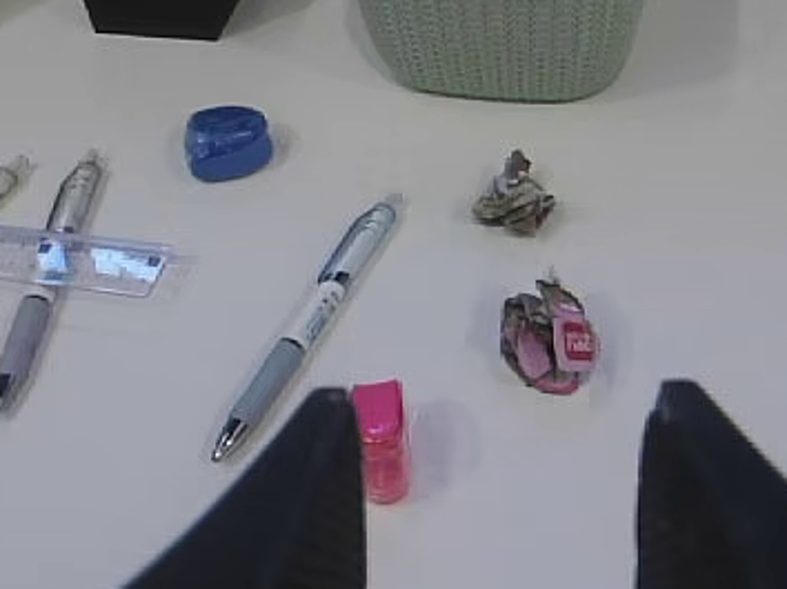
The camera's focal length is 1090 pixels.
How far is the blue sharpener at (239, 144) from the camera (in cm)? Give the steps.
Physical size ≈ 4.0 cm
Edges: (185, 144), (272, 144)
Size in pixels = 272 − 185 = 87 px
Depth = focal length × physical size / size in pixels = 1090 × 4.0 / 87 = 50.1 cm
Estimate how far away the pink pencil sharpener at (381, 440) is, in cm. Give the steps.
Physical size ≈ 4.4 cm
Edges: (375, 382), (389, 504)
Size in pixels = √((389 − 375)² + (504 − 382)²) = 123 px
Depth = focal length × physical size / size in pixels = 1090 × 4.4 / 123 = 39.0 cm
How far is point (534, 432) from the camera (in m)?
0.419
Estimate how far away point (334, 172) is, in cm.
52.6
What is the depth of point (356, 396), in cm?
39.1
